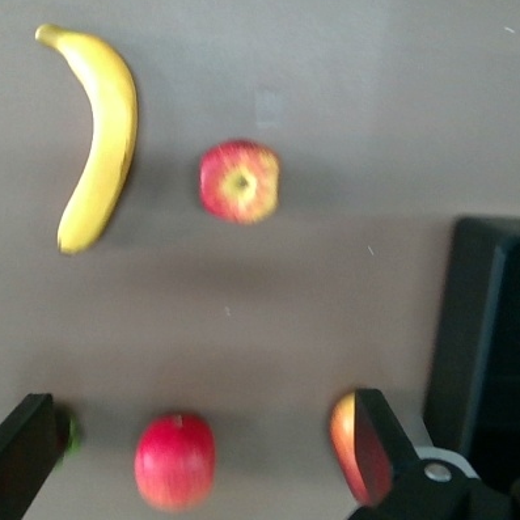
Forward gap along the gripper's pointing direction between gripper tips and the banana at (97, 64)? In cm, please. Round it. 25 centimetres
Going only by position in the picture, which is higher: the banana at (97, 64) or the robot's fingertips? The banana at (97, 64)
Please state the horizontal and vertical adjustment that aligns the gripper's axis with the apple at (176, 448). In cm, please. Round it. Left: 5 centimetres, down: 18 centimetres
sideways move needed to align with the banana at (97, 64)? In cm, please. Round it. Left: 10 centimetres
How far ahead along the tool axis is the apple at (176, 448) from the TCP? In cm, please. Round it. 28 centimetres
